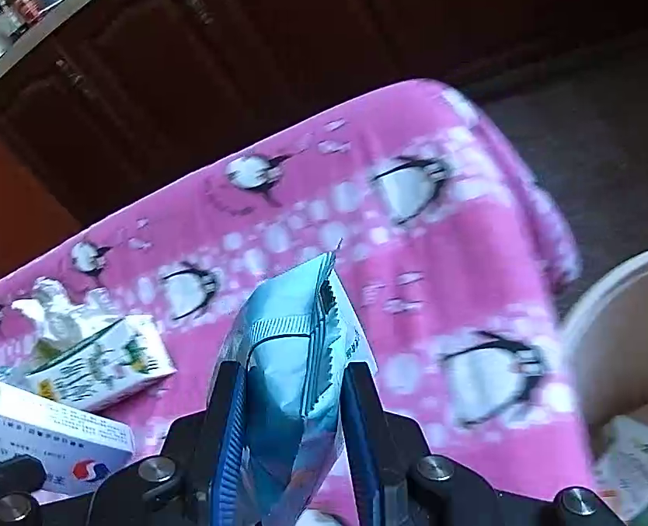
[request] What depth would a depth sensor at the camera report for the blue wrapper seen at (292, 405)? No need to be exact.
[reply] about 11 cm
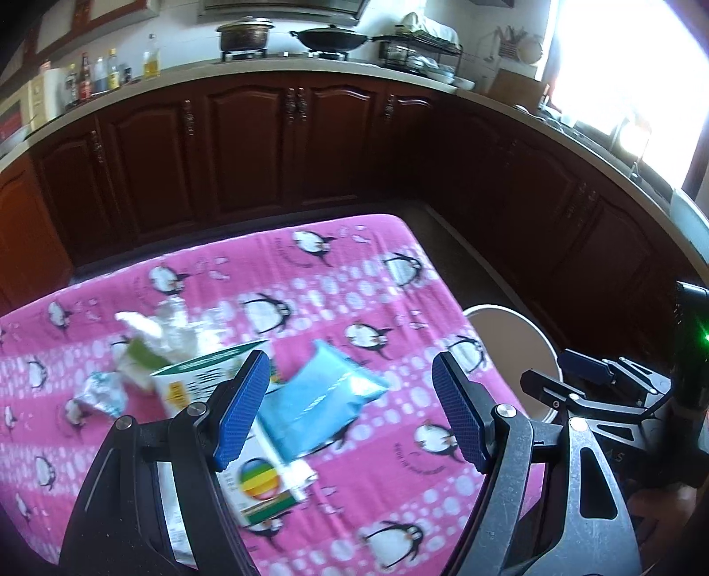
[request] What depth would a depth sensor at the camera report for the pink worktop seen at (354, 275)? No need to be exact.
[reply] about 36 cm
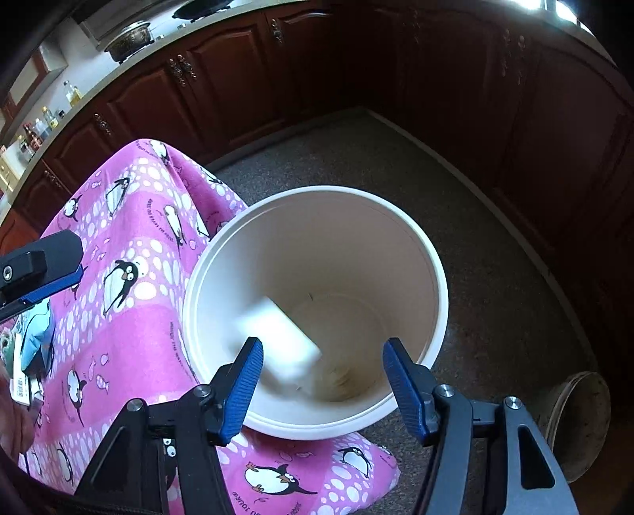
[request] What depth would a depth sensor at the camera report for the round white plastic bucket seen at (436, 285)? No need to be exact.
[reply] about 20 cm
